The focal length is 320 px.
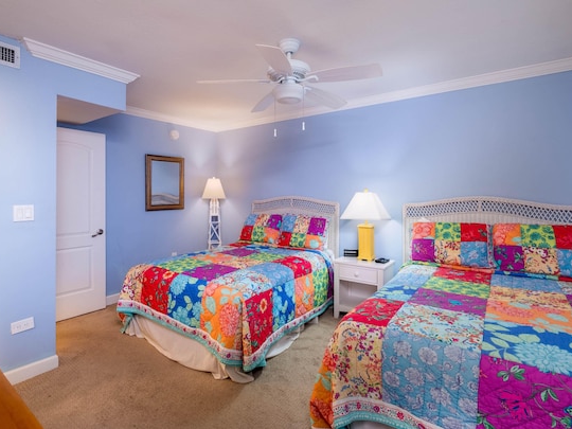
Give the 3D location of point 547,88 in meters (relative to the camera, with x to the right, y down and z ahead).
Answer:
(2.32, -1.12, 2.89)

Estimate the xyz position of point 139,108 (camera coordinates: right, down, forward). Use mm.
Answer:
(-1931, -1393, 4195)

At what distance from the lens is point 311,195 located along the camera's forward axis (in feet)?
14.1

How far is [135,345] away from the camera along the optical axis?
9.48 feet

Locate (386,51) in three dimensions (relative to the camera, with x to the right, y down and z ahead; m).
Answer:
(0.80, -1.31, 2.60)

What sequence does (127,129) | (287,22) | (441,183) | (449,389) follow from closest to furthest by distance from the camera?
(449,389) < (287,22) < (441,183) < (127,129)

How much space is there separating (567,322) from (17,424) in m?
2.24

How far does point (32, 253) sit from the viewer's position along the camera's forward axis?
245 centimetres

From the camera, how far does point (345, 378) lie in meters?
1.64

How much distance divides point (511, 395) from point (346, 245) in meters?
2.74

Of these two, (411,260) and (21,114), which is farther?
(411,260)

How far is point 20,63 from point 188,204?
2.83 m

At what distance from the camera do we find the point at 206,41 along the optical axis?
7.88 ft

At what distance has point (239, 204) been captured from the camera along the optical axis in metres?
5.09

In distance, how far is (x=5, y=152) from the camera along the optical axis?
7.52ft

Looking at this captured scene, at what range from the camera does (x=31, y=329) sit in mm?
2436

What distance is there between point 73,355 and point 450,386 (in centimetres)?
289

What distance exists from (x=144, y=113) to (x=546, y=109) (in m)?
4.46

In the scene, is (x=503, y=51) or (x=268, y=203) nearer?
(x=503, y=51)

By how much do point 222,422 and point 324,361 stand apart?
757 mm

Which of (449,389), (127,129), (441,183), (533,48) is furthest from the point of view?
(127,129)

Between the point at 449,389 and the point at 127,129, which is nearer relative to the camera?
the point at 449,389

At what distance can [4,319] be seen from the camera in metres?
2.31
